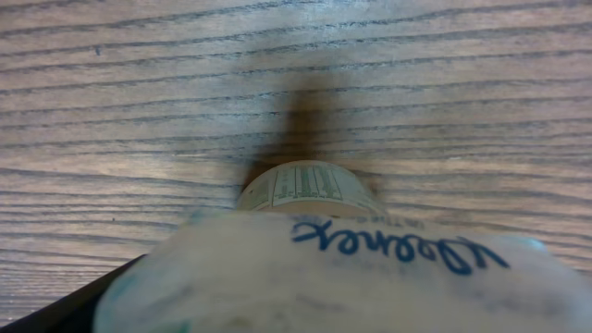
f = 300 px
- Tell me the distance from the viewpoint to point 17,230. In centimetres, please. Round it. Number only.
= 14
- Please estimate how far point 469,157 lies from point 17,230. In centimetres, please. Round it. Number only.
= 21
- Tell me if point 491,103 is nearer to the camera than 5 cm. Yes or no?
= No
